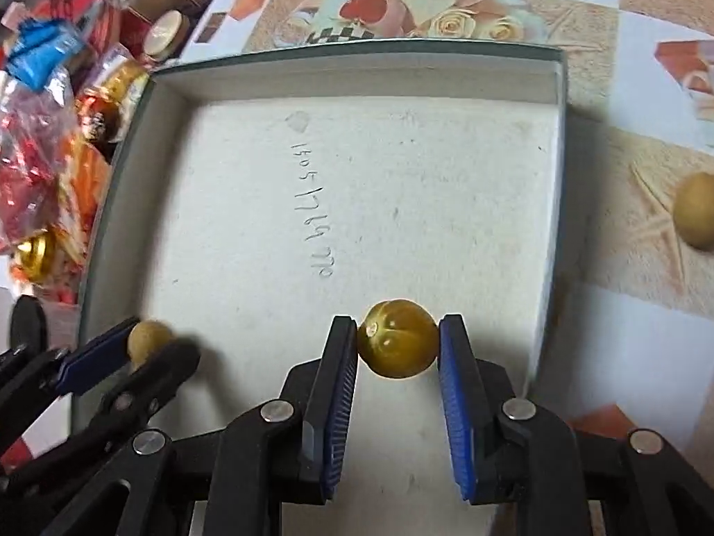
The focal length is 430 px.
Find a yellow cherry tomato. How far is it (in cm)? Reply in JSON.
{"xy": [395, 338], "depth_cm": 11.2}
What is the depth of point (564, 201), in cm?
15.1
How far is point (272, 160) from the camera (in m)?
0.192
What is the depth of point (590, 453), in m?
0.069
